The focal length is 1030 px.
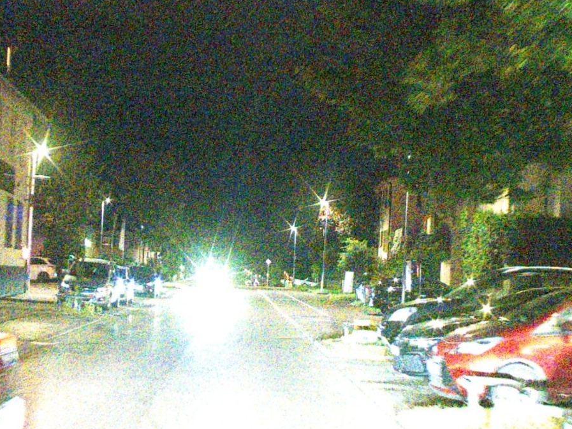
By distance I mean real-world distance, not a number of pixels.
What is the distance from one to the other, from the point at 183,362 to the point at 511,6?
30.9 feet

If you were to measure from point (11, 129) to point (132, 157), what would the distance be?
22.2 metres

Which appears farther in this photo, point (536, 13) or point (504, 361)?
point (504, 361)

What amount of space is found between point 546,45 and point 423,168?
12240 millimetres

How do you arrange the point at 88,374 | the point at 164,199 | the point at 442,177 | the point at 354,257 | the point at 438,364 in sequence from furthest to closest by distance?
the point at 354,257 > the point at 164,199 > the point at 442,177 > the point at 88,374 > the point at 438,364

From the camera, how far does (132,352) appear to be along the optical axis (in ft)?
61.4

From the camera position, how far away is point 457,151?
65.3 feet

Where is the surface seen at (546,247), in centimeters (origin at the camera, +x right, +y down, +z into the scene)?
(847, 102, 3356)

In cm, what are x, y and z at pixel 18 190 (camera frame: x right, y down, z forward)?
(-1049, -88, 4041)

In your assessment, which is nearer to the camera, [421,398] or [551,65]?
[551,65]

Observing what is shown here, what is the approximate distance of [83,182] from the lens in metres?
31.4

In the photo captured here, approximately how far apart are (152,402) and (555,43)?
19.3 ft

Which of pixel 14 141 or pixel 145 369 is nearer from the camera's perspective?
pixel 145 369

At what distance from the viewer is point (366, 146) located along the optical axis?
2139 cm

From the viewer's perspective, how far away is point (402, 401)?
41.0 feet

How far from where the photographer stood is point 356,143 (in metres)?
21.3

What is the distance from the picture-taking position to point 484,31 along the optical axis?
1070cm

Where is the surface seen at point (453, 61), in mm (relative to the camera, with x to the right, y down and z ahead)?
(1811, -1578, 11282)

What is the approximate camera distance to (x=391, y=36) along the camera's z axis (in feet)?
68.0

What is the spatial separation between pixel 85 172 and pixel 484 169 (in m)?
15.3

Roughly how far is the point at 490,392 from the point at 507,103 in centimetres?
903

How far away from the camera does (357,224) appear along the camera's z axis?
245ft

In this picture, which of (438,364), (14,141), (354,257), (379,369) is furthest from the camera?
(354,257)
